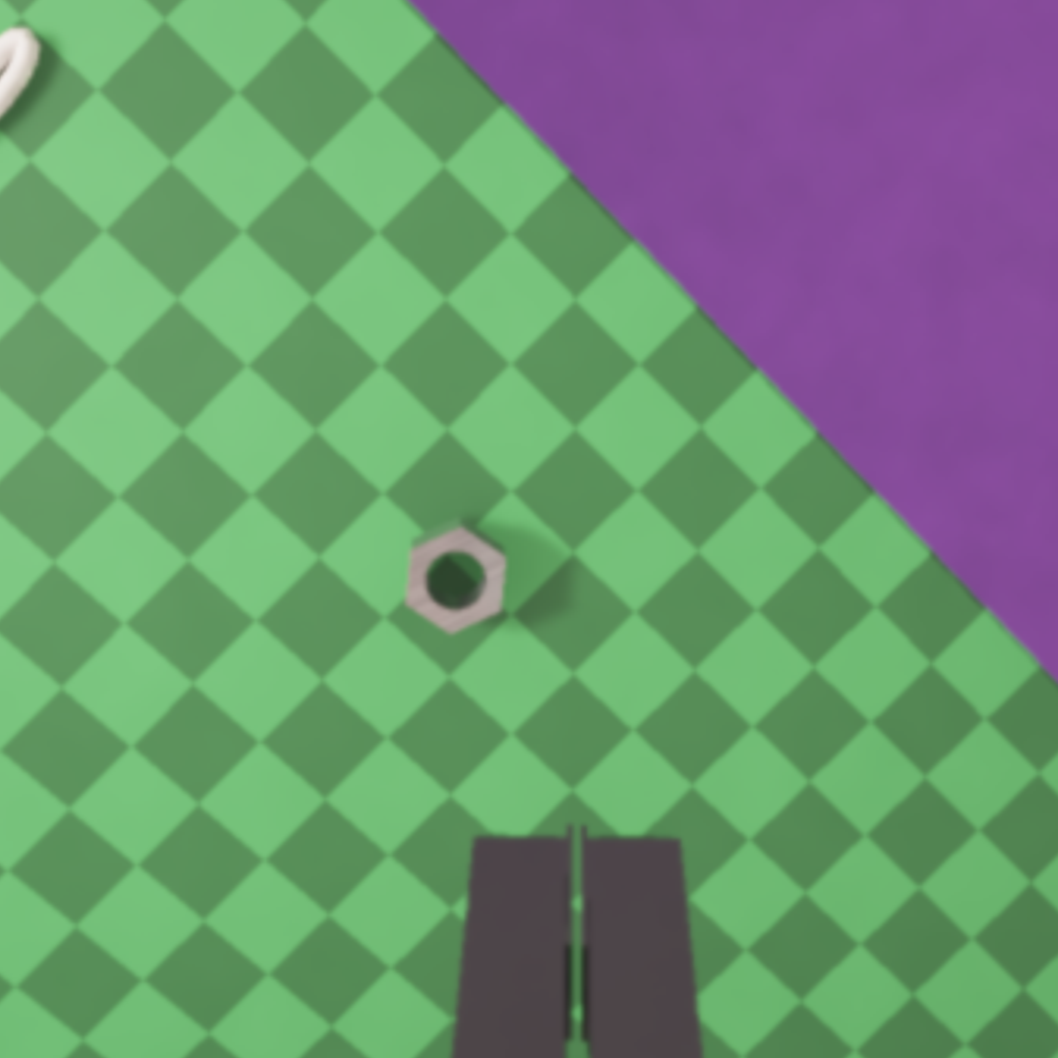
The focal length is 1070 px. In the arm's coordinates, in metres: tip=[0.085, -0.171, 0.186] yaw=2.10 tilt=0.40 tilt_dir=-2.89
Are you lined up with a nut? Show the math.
Nut: pixel (472, 601)
Going straight down, the gripper lands at: (493, 493)
Error right in the picture ≈ -0.008 m
Error up in the picture ≈ -0.036 m
Picture right, in the arm's axes = (cos(yaw), sin(yaw)) = (cos(2.10), sin(2.10)) = (-0.505, 0.863)
Picture up, in the arm's axes = (-sin(yaw), cos(yaw)) = (-0.863, -0.505)
Move = error right * picture right + error up * picture up = -0.008 * (-0.505, 0.863) + (-0.036) * (-0.863, -0.505) = (0.035, 0.011) m
New position = tip + move = (0.085, -0.171) + (0.035, 0.011) = (0.120, -0.160) m
Distance to move = sqrt(0.035^2 + 0.011^2) = 0.037 m
Lined up (within 0.02 m)? 0.037 >= 0.02, so no
